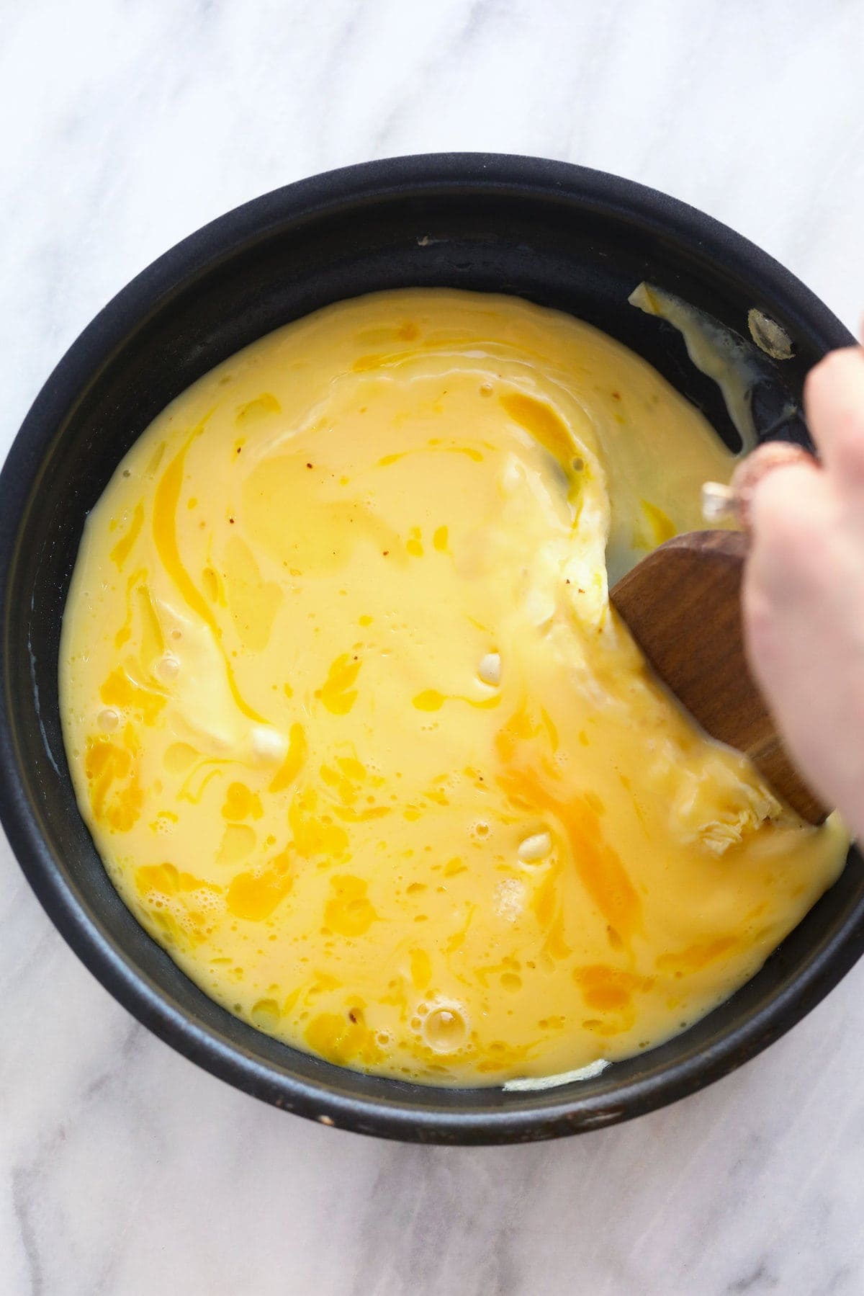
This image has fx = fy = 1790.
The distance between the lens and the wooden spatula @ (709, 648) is 42.8 cm.
